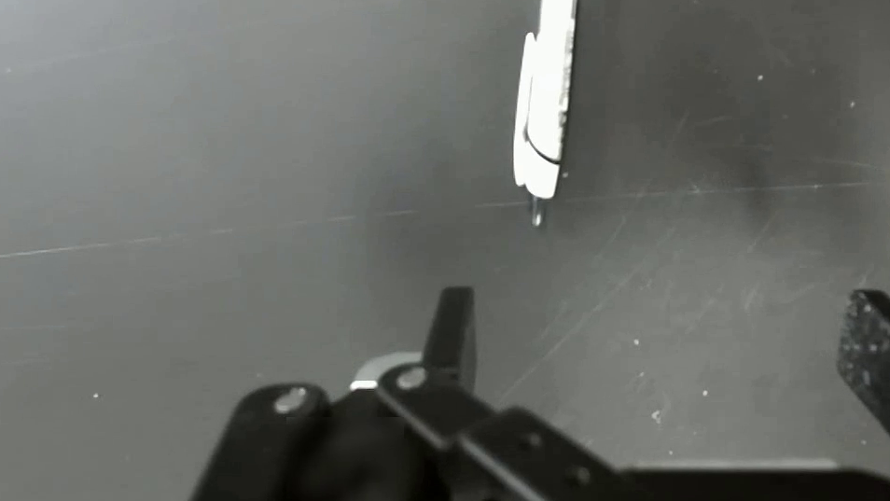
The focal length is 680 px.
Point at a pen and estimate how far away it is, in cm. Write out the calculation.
Pixel: (545, 77)
Opposite edges: (522, 56), (571, 61)
Size in the image = √((571 - 522)² + (61 - 56)²) = 49 px
True size ≈ 1.5 cm
Distance = focal length × true size / size in the image = 680 × 1.5 / 49 = 20.8 cm
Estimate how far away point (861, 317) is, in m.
0.15
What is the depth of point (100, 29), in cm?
21.2
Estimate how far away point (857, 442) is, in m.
0.24
